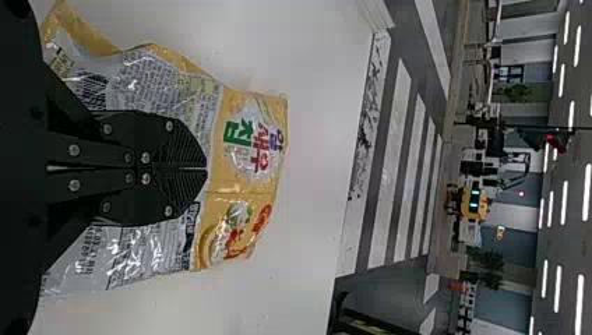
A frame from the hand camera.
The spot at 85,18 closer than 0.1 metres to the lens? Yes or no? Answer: no
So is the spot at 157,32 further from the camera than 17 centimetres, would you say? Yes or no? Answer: yes
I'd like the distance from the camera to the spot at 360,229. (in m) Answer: about 2.744 metres
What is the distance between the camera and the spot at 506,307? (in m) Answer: about 10.371 metres
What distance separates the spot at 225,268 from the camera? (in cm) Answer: about 34.4 centimetres
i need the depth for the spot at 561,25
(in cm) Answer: about 957.7 centimetres
